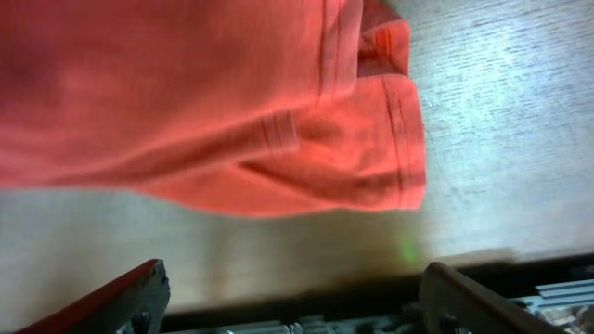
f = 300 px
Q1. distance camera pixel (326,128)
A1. Its depth is about 17 centimetres.

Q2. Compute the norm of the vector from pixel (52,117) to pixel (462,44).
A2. About 20 centimetres.

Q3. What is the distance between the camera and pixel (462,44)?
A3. Pixel (462,44) sits about 14 centimetres away.

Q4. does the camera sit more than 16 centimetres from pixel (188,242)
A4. Yes.

